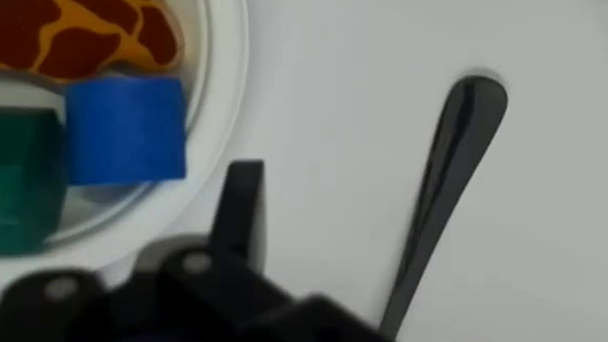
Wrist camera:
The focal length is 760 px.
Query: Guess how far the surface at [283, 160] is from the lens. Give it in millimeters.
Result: About 244 millimetres from the camera.
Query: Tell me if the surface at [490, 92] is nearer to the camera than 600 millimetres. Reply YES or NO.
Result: YES.
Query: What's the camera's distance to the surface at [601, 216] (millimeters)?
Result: I'd say 250 millimetres.
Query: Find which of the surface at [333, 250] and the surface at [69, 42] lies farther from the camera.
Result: That would be the surface at [333, 250].
